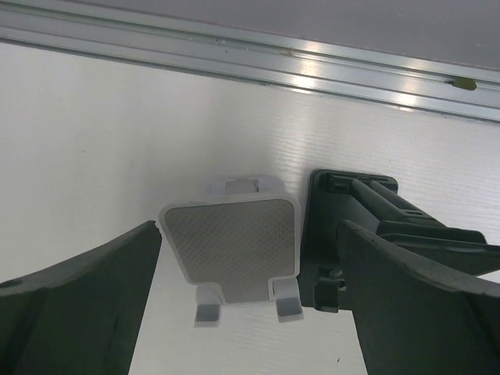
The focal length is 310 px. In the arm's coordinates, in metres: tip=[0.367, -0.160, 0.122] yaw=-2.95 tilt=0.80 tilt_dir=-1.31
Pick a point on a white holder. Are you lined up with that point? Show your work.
White holder: at (234, 251)
Where the gripper would land if lowered straight down: (248, 226)
Error right in the picture ≈ -0.008 m
Error up in the picture ≈ -0.015 m
Picture right, in the arm's axes = (cos(yaw), sin(yaw)) = (cos(-2.95), sin(-2.95)) = (-0.982, -0.190)
Picture up, in the arm's axes = (-sin(yaw), cos(yaw)) = (0.190, -0.982)
Move = error right · picture right + error up · picture up = -0.008 · (-0.982, -0.190) + (-0.015) · (0.190, -0.982) = (0.005, 0.016) m
New position = tip + move = (0.367, -0.160) + (0.005, 0.016) = (0.372, -0.144) m
Length of the move = √(0.005² + 0.016²) = 0.017 m
Lined up (within 0.02 m)? 0.017 < 0.02, so yes
